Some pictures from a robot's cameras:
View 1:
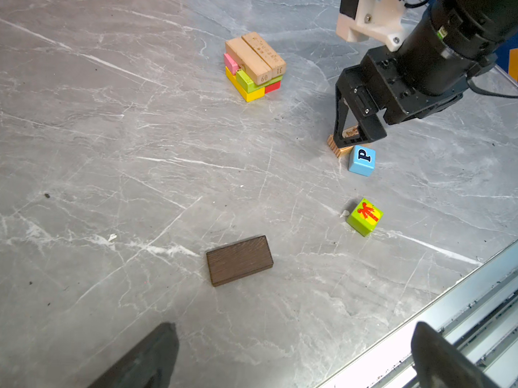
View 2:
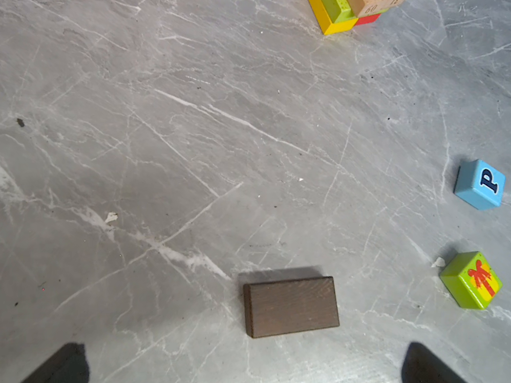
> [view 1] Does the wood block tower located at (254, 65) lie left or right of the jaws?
left
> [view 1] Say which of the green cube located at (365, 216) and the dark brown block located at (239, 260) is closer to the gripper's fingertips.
dark brown block
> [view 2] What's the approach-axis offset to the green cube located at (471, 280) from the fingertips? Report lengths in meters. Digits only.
0.120
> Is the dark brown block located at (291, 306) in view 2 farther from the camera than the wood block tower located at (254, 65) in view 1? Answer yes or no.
no
